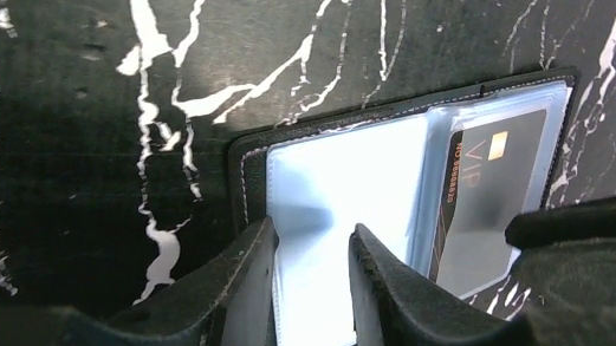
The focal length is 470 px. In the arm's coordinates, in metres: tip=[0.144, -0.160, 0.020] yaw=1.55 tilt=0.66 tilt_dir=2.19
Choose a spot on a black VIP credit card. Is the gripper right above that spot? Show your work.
Black VIP credit card: pixel (492, 157)
Where the gripper would land: (297, 221)
Error right in the image ≈ 0.090 m
Error up in the image ≈ 0.002 m
Image right, in the arm's axes = (cos(yaw), sin(yaw)) = (cos(1.55), sin(1.55)) = (0.021, 1.000)
Image up, in the arm's axes = (-sin(yaw), cos(yaw)) = (-1.000, 0.021)
Move = error right × image right + error up × image up = 0.090 × (0.021, 1.000) + 0.002 × (-1.000, 0.021) = (0.000, 0.090) m
New position = tip + move = (0.144, -0.160) + (0.000, 0.090) = (0.144, -0.070) m
Length of the move = √(0.000² + 0.090²) = 0.090 m
Lined up (within 0.02 m)? 0.090 ≥ 0.02, so no
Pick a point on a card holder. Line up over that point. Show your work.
Card holder: pixel (368, 167)
Where the gripper would land: (297, 221)
Error right in the image ≈ 0.029 m
Error up in the image ≈ 0.014 m
Image right, in the arm's axes = (cos(yaw), sin(yaw)) = (cos(1.55), sin(1.55)) = (0.021, 1.000)
Image up, in the arm's axes = (-sin(yaw), cos(yaw)) = (-1.000, 0.021)
Move = error right × image right + error up × image up = 0.029 × (0.021, 1.000) + 0.014 × (-1.000, 0.021) = (-0.013, 0.029) m
New position = tip + move = (0.144, -0.160) + (-0.013, 0.029) = (0.131, -0.131) m
Length of the move = √((-0.013)² + 0.029²) = 0.032 m
Lined up before moving (within 0.02 m)? 0.032 ≥ 0.02, so no
